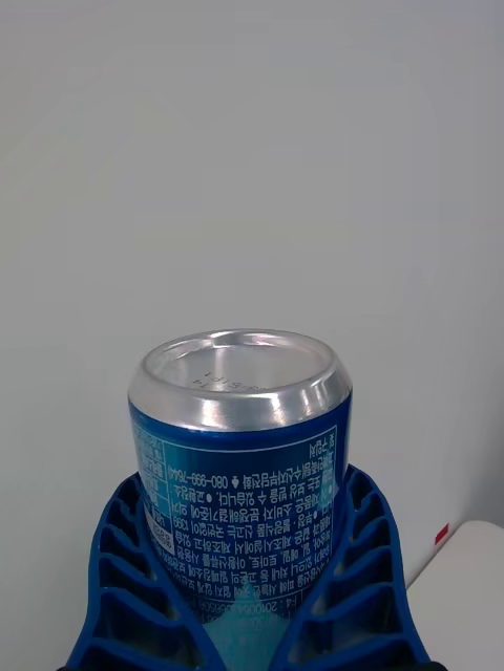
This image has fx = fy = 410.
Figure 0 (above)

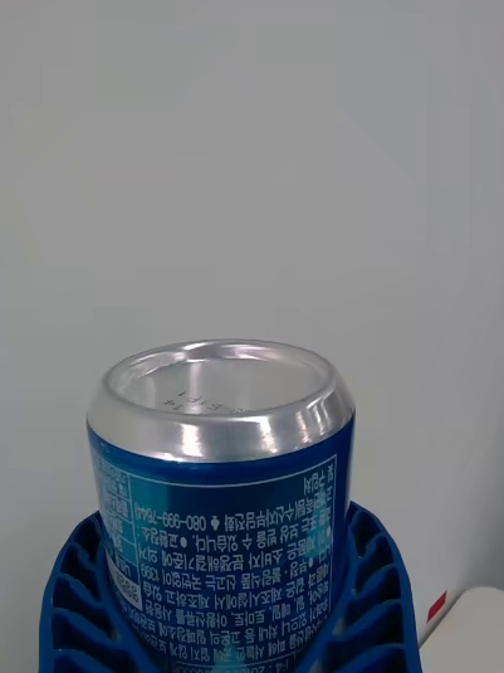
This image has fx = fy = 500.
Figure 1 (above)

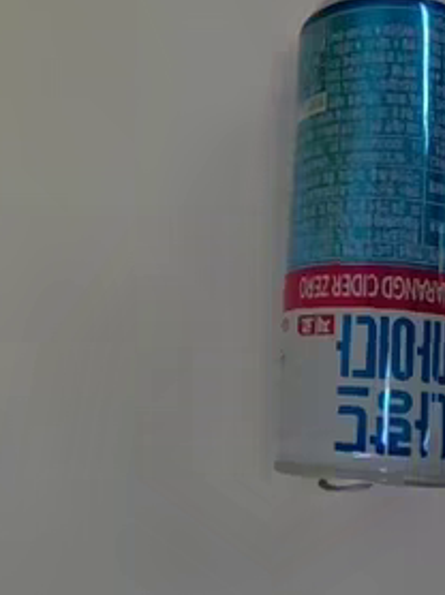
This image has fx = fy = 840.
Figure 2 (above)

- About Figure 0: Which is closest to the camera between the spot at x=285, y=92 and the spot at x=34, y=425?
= spot at x=34, y=425
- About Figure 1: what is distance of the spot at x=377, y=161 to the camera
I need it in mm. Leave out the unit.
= 310
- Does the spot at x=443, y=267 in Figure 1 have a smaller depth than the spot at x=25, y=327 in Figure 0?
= nope
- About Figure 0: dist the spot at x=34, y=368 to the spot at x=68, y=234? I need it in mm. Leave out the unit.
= 81
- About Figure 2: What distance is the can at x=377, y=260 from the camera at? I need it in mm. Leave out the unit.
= 213
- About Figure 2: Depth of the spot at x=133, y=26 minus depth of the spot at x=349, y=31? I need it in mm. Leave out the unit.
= 69
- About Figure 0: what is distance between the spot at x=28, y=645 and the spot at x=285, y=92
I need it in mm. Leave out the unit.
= 416
